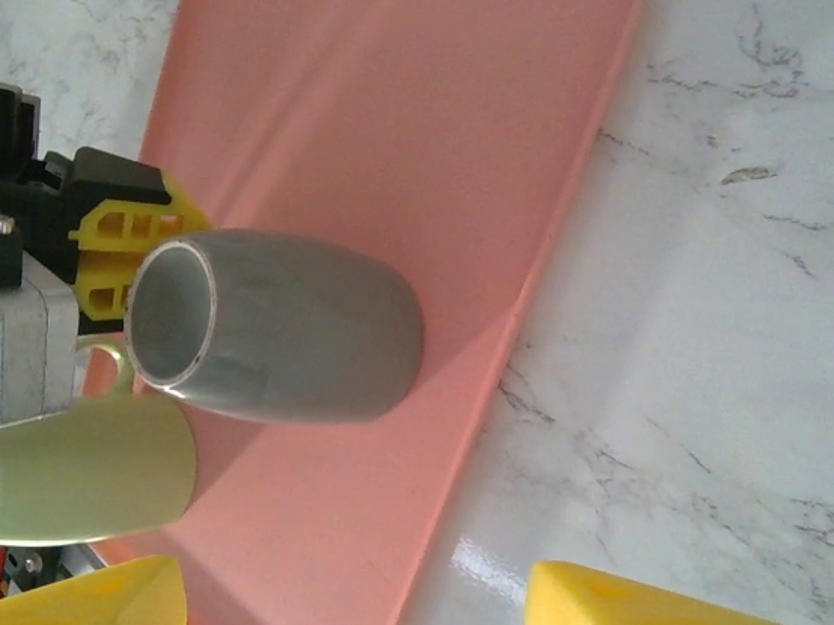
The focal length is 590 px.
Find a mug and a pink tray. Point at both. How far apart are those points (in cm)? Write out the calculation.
Mug: pixel (253, 324), depth ≈ 19.9 cm
Pink tray: pixel (414, 128), depth ≈ 26.6 cm
Difference across the image ≈ 11.0 cm
Depth difference = 26.6 − 19.9 = 6.7 cm
Distance = √(difference across the image² + depth difference²) = √(11.0² + 6.7²) = 12.9 cm
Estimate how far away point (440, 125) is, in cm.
25.8
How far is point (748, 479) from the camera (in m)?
0.191
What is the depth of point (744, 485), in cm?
19.1
